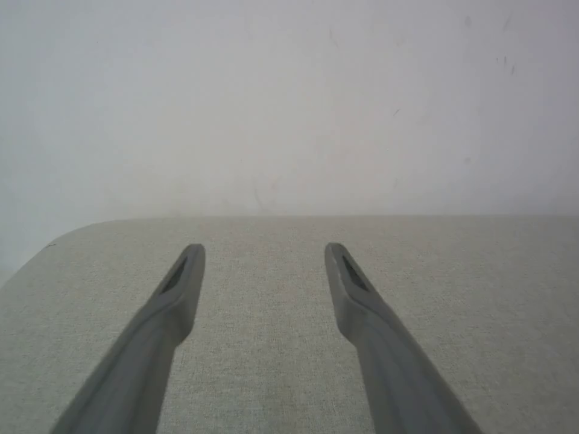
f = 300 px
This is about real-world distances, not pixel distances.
I'd like to know the distance between the spot at pixel (450,296) and the spot at pixel (523,363).
Answer:
Close to 70 mm.
distance from camera to the spot at pixel (465,20)?
Answer:
Looks like 434 mm.
Find the distance between the spot at pixel (551,392) and the spot at pixel (355,400).
Answer:
Roughly 130 mm in a straight line.
How far back from the spot at pixel (523,363) is the spot at pixel (69,110) along the optical axis?
Answer:
Roughly 250 mm farther from the camera.
what depth is the spot at pixel (551,392) at
Answer:
It's about 195 mm away.
